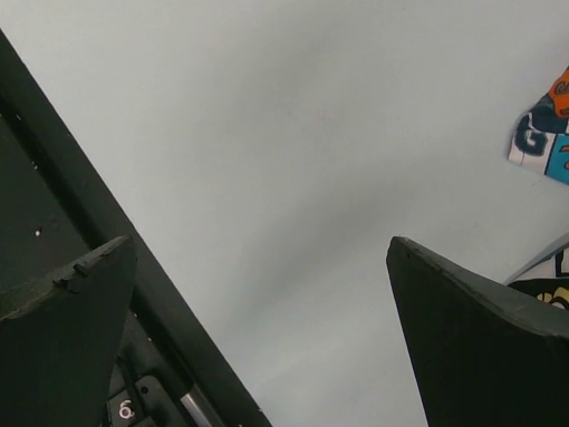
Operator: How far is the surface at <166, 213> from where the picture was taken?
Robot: About 14.3 in.
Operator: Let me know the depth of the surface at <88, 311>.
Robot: About 4.3 in.
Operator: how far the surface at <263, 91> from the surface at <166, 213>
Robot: About 5.1 in.
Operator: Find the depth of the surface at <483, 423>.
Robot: About 3.5 in.
